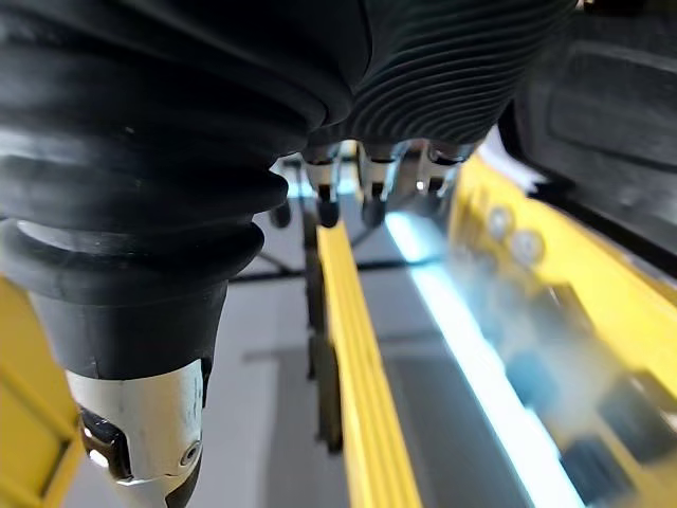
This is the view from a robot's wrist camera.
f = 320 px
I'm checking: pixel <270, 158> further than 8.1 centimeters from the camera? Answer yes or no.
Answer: no
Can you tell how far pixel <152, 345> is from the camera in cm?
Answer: About 6 centimeters from the camera.
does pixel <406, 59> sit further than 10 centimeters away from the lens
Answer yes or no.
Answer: no
